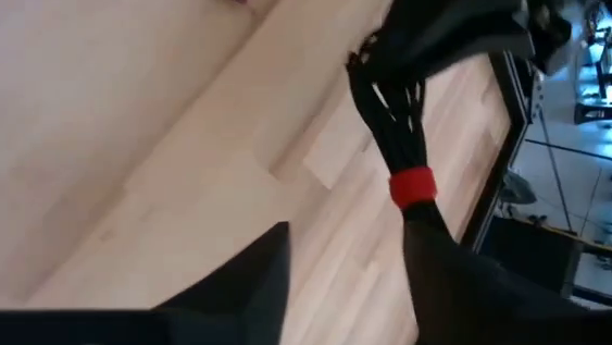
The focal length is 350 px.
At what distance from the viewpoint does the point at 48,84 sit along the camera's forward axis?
179 mm

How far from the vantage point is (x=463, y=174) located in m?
0.47

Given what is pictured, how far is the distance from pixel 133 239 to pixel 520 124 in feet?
1.88

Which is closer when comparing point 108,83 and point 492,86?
point 108,83

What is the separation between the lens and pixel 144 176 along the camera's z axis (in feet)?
0.70

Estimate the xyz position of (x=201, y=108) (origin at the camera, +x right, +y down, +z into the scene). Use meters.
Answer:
(-0.067, -0.041, 0.230)

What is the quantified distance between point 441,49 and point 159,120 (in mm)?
166

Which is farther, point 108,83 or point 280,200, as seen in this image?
point 280,200

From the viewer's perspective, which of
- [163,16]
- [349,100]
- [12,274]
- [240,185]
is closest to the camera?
[12,274]

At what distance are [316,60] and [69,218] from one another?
20.1 centimetres

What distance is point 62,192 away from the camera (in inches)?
7.38

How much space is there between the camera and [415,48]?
0.17 meters

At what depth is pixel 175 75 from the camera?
218 millimetres

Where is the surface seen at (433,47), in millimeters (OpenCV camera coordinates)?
(66, -65, 179)

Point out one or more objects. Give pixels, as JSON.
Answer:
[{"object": "red tie", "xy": [412, 186]}]

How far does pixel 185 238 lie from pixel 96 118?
0.09 meters

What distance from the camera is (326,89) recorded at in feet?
0.97

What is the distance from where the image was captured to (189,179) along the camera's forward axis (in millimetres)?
230
